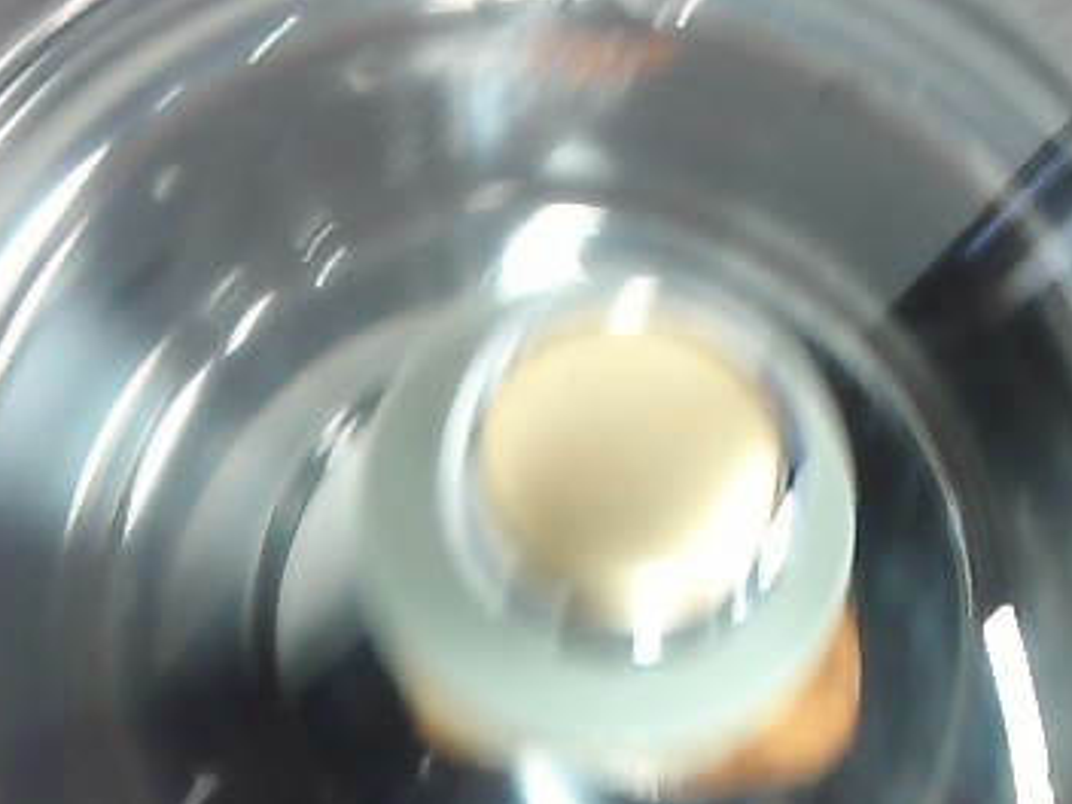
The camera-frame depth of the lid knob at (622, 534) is 17 centimetres.
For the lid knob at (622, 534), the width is 4 centimetres.
